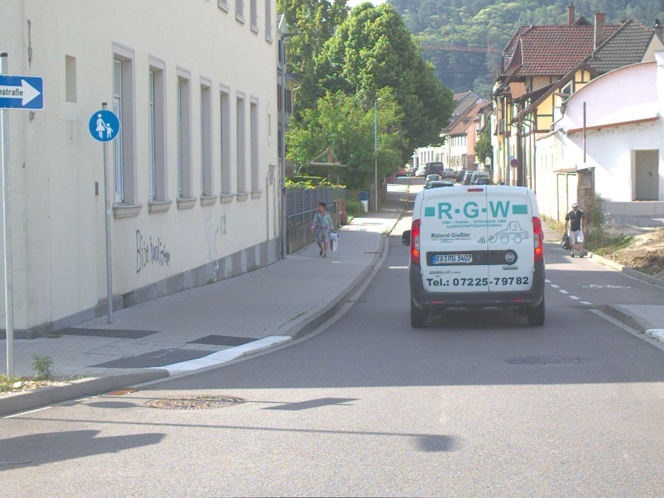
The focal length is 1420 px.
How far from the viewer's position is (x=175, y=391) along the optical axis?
12.0 metres

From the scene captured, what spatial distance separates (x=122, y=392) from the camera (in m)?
12.2

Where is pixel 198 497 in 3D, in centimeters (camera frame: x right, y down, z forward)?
(-70, 130, 751)

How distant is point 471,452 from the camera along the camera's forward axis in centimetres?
877

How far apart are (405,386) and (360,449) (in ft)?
10.3

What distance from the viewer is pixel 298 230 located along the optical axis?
42.4 meters

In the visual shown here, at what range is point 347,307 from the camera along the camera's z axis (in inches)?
882

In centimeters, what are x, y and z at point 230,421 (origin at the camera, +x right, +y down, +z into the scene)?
(-74, 124, 1032)

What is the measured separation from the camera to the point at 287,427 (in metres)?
9.91

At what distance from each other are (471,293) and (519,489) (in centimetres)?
1024

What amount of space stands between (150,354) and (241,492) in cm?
740

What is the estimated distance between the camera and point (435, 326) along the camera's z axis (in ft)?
60.2

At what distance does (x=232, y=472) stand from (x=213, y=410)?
270cm

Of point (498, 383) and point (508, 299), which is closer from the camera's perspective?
point (498, 383)

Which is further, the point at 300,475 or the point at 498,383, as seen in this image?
the point at 498,383

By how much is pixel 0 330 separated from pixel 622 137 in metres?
45.5

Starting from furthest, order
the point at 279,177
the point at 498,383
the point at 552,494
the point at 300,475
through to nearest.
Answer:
the point at 279,177 → the point at 498,383 → the point at 300,475 → the point at 552,494

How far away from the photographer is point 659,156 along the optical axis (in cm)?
5895

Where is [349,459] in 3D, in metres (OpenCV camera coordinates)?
(0.11, 1.28, 8.68)

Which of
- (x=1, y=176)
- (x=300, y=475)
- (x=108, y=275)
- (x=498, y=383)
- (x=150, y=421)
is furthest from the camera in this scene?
(x=108, y=275)

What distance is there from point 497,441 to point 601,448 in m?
0.70

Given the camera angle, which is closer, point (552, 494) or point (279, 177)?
point (552, 494)

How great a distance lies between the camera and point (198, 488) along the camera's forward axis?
7803 millimetres
